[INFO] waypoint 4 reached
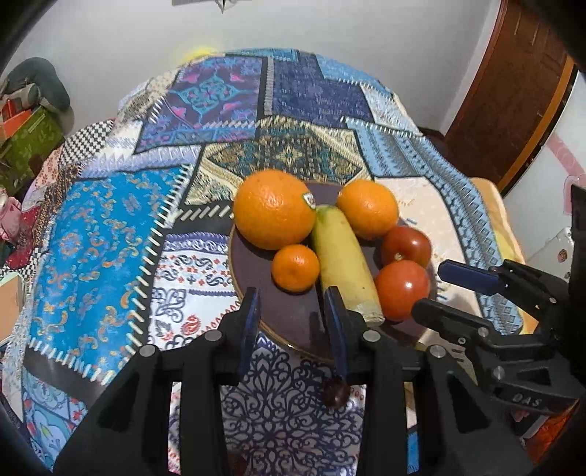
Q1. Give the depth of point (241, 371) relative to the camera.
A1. Point (241, 371) sits about 69 millimeters away.

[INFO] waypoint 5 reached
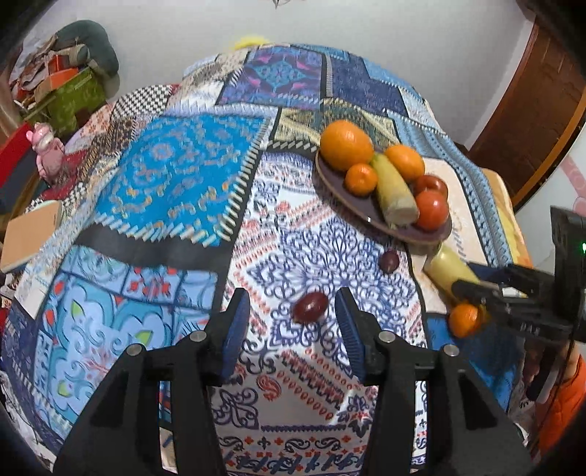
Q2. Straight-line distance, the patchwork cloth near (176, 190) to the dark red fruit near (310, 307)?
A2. Roughly 170 millimeters in a straight line.

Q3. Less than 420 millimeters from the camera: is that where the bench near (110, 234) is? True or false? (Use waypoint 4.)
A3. True

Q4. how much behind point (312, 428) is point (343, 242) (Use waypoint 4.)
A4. By about 62 millimeters.

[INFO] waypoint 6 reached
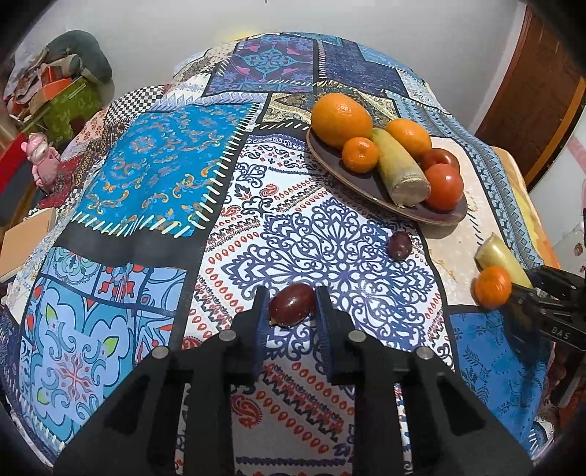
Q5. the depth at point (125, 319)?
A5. Roughly 102 millimeters from the viewpoint.

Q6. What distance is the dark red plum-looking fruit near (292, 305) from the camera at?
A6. 109 millimeters from the camera.

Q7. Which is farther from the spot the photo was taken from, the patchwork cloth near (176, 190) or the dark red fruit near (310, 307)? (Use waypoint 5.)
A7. That would be the patchwork cloth.

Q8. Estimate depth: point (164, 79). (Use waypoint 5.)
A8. It's 959 millimeters away.

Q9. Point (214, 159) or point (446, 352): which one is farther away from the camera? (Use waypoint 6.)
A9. Point (214, 159) is the more distant one.

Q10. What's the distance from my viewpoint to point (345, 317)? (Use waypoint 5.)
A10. Somewhere near 97 millimeters.

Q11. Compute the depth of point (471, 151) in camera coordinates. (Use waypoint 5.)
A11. Somewhere near 1631 millimeters.

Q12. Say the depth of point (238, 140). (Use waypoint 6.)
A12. Looks like 221 millimeters.

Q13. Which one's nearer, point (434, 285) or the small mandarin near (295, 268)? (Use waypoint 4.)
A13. That would be the small mandarin near (295, 268).

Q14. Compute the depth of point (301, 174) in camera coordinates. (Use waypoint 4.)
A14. Somewhere near 264 millimeters.

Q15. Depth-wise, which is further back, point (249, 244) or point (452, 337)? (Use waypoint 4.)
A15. Point (249, 244) sits farther back.

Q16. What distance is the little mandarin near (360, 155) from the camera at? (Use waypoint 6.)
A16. I'd estimate 187 millimeters.

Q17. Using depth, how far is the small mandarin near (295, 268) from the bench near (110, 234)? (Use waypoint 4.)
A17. Just about 194 millimeters.

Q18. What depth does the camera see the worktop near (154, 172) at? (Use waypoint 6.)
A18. Looks like 182 millimeters.

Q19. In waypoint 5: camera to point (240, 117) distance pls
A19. Somewhere near 326 millimeters.

